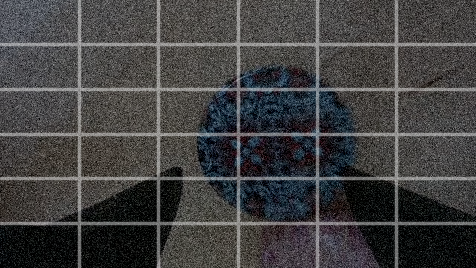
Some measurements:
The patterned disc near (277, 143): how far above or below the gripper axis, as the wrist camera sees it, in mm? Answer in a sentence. The up/down move of the end effector in its own frame that lines it up with the patterned disc near (277, 143) is 21mm up.
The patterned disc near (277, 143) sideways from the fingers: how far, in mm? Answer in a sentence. The TCP must translate sideways to align with the patterned disc near (277, 143), by 4mm right.
